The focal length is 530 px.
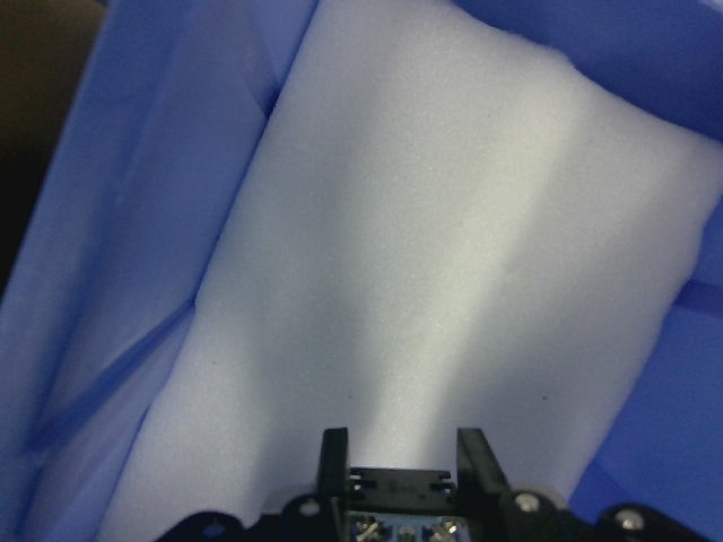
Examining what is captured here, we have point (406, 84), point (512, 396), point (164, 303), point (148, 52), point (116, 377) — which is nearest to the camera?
point (148, 52)

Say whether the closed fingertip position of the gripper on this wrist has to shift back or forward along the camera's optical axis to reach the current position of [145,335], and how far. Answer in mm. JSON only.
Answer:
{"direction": "back", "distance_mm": 20}

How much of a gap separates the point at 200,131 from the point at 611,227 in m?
0.162

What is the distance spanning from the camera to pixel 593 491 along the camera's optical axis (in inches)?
8.27

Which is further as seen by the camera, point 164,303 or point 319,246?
point 319,246

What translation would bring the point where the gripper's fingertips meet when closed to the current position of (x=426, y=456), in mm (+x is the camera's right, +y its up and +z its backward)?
(13, -16, -49)

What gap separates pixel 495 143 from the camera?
195 millimetres

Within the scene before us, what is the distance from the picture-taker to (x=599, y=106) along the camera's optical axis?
0.197m

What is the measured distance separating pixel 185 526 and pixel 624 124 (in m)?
0.195

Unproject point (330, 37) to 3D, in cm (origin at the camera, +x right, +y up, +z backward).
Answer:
(-1.2, 8.1, -18.2)

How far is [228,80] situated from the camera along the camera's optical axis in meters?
0.116

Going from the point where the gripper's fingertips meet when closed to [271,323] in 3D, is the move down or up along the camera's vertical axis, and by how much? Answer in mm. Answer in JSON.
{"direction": "up", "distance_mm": 38}

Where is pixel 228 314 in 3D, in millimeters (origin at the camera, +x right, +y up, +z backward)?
(-49, -16, -192)

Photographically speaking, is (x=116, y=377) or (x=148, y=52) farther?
(x=116, y=377)

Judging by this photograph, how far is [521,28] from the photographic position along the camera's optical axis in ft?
0.615

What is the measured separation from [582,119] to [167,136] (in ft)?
0.528

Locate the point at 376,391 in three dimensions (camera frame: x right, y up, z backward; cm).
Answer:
(0.5, -4.7, -20.3)

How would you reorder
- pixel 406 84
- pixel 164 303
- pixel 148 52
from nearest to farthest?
pixel 148 52
pixel 164 303
pixel 406 84

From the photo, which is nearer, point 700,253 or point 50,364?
point 50,364

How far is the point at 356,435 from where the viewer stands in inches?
8.06

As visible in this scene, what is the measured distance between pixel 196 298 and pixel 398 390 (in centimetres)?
8.4

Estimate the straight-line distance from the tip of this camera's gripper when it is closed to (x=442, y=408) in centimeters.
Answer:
5.1

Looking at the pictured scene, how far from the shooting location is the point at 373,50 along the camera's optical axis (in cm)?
18.5

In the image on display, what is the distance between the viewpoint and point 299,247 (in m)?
0.192

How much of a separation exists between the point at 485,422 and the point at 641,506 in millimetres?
103

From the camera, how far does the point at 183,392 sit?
195 millimetres

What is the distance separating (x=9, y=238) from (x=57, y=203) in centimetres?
15.9
